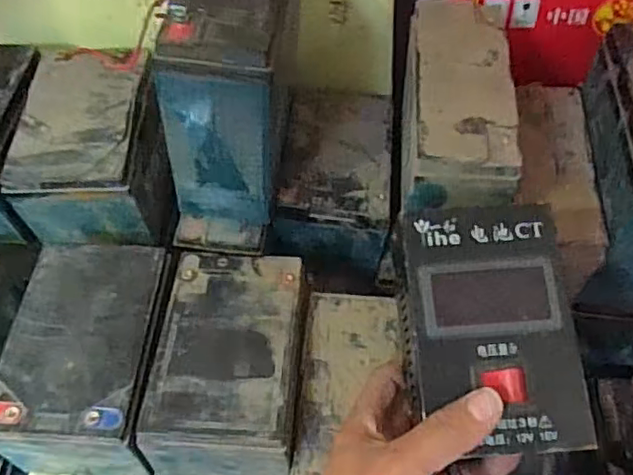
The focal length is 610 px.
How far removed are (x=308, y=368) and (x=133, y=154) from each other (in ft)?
0.705

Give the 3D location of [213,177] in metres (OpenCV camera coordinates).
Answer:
(-0.078, -0.045, 0.459)

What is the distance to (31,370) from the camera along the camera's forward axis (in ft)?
1.331

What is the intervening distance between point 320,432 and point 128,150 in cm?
25.6

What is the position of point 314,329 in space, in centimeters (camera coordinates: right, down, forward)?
(-0.1, 6.9, 45.5)

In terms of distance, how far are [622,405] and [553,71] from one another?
12.60 inches

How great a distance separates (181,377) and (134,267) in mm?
96

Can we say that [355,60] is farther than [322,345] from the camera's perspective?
Yes

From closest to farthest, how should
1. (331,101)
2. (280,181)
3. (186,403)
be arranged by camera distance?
(186,403), (280,181), (331,101)

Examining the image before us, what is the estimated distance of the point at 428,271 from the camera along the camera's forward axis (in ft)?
1.168

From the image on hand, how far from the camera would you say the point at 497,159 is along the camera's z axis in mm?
408

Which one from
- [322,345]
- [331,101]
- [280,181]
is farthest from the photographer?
[331,101]

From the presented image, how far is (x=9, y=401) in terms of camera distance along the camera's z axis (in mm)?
396

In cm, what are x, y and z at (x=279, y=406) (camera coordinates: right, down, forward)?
(-2.4, 11.2, 40.0)

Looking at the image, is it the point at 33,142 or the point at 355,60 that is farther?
the point at 355,60

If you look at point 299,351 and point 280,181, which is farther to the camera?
point 280,181

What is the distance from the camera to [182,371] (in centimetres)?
41.6

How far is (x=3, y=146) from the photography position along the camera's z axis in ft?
1.568

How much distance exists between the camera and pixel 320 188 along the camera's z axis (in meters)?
0.511

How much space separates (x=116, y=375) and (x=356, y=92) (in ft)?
1.089

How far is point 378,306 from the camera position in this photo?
46.2cm

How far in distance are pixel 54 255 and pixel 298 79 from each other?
0.272 metres

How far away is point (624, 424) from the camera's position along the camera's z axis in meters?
0.560
